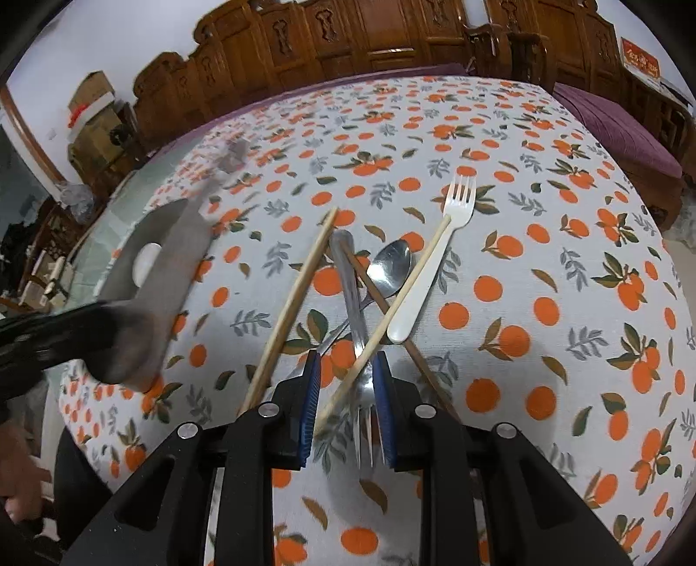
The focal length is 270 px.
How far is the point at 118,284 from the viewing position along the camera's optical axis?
24.6 cm

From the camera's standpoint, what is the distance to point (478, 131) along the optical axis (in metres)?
0.261

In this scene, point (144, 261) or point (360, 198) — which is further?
point (144, 261)

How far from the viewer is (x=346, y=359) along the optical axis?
0.166 metres

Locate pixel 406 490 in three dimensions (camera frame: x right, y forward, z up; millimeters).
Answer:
(33, 115, -107)

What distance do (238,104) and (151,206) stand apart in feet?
3.500

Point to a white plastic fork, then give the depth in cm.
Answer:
[429, 266], 17.9 cm

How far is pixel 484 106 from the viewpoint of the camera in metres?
0.298

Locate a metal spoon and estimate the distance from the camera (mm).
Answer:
(389, 268), 180 mm

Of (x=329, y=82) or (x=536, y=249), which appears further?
(x=329, y=82)

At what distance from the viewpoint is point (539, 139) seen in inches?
9.11

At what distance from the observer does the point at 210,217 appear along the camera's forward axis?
30.4 cm

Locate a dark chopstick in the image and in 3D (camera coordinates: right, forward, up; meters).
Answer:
[368, 281], at (0.015, 0.186, 0.009)

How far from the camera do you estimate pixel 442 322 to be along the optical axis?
16.1 cm

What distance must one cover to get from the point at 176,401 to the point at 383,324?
0.182 m

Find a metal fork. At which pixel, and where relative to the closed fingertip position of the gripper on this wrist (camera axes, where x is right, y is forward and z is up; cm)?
(359,343), offset (0.7, 3.8, 0.5)

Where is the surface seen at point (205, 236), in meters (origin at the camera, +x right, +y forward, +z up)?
(-0.155, 0.262, 0.064)

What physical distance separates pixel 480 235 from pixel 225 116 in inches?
57.11

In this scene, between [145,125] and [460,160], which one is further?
[145,125]

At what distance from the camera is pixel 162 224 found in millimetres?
288

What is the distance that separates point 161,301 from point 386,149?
289 mm
